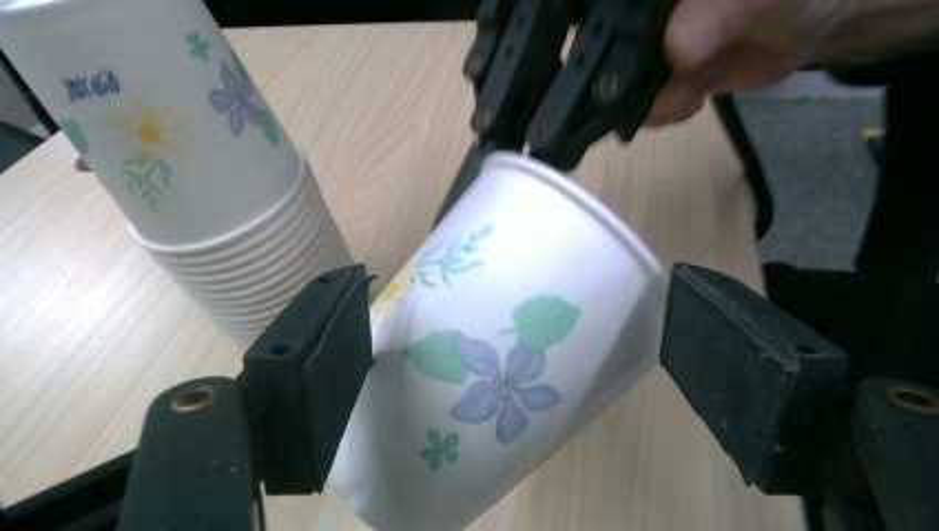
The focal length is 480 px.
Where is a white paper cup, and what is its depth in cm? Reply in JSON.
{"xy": [519, 308], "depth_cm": 9.1}
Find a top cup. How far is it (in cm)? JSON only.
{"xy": [129, 65], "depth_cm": 13.3}
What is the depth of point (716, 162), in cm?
31.8
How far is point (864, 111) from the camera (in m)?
1.098
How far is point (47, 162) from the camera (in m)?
0.423
